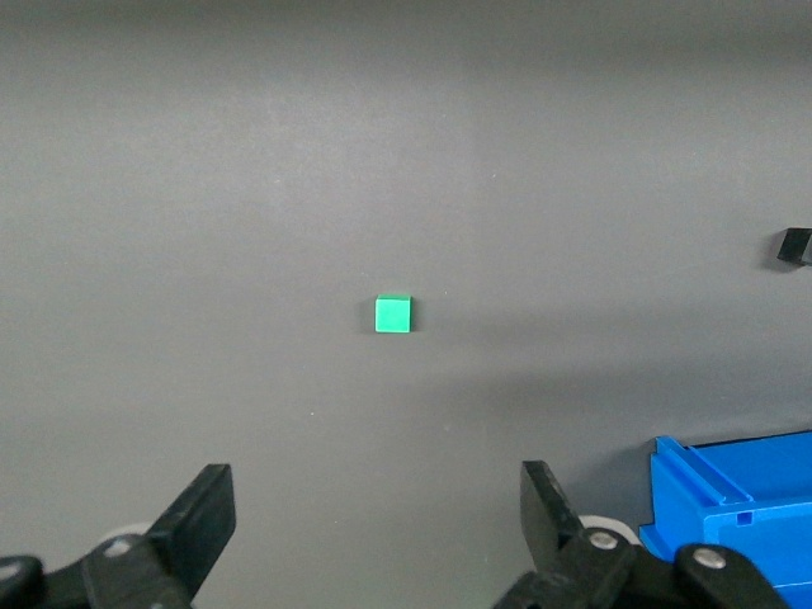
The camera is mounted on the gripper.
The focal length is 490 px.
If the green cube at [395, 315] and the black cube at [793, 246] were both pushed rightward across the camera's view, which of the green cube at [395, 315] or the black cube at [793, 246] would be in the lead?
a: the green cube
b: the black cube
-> b
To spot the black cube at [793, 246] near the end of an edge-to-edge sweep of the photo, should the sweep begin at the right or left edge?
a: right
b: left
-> b
